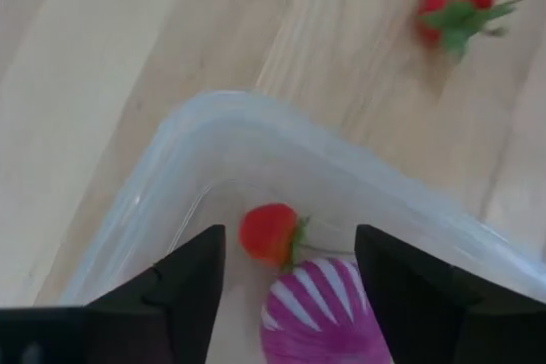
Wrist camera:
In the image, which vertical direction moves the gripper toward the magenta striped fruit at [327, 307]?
Down
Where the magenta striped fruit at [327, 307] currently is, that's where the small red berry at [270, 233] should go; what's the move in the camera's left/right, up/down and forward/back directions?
Right 2.0 centimeters, down 2.4 centimeters and back 2.6 centimeters
